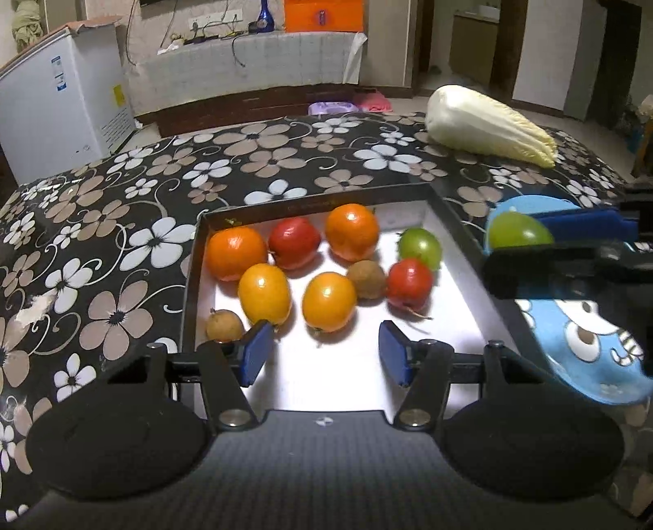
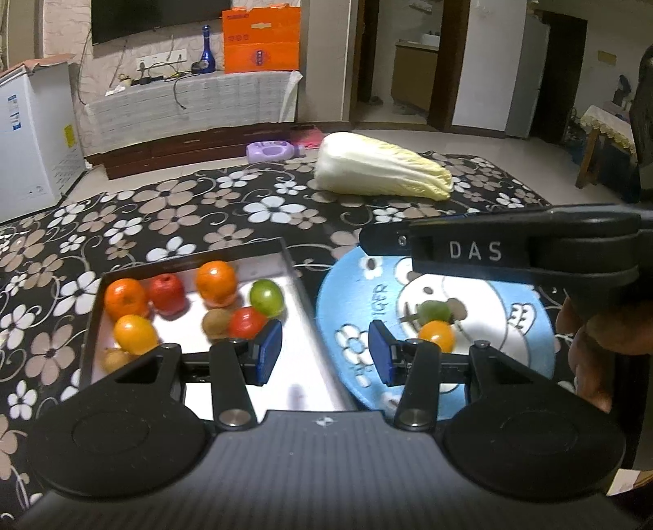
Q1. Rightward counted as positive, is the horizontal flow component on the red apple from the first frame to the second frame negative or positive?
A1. Negative.

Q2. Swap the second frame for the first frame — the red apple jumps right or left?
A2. Right.

